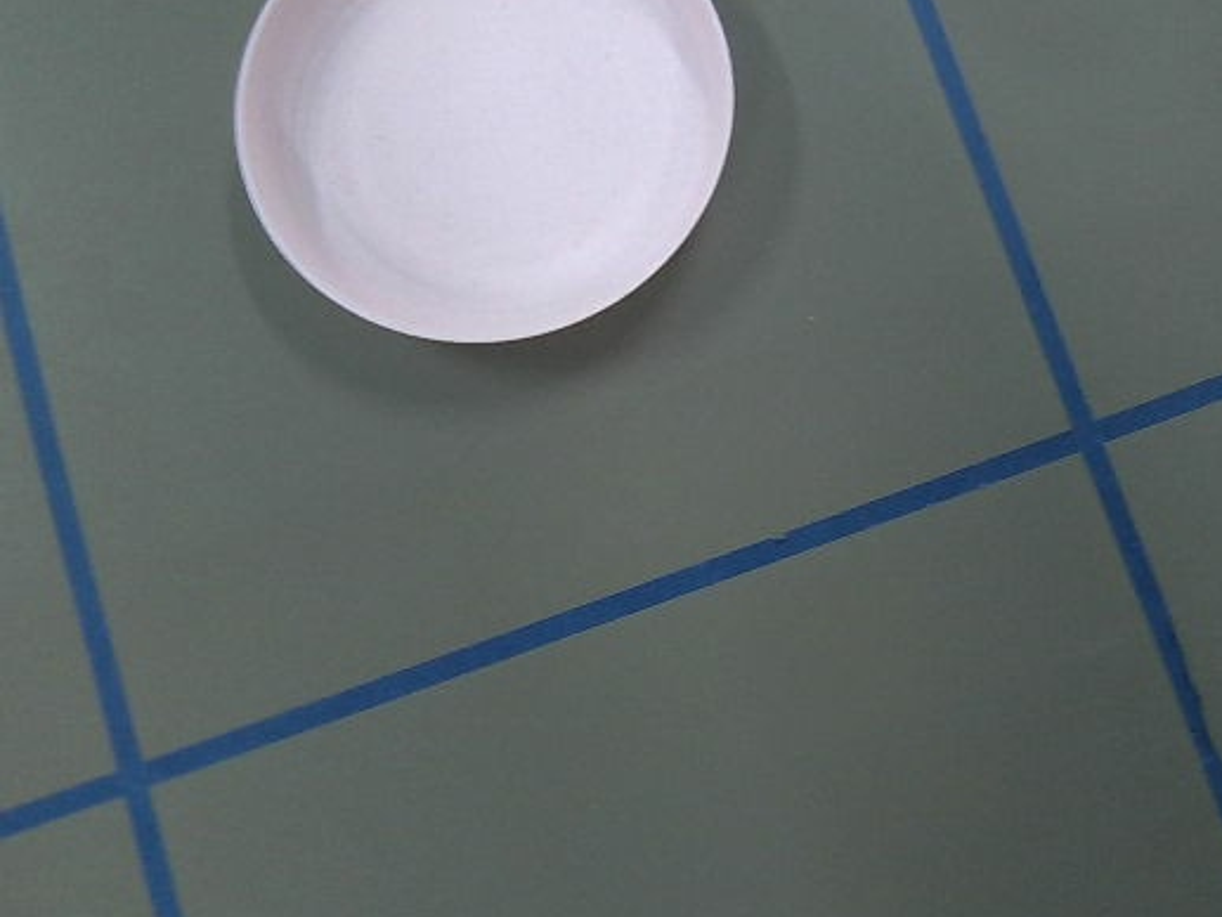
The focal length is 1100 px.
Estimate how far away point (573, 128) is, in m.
0.47
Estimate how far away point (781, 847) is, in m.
0.43
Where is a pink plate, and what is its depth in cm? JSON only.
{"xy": [485, 105], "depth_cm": 46.5}
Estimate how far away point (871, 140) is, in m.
0.47
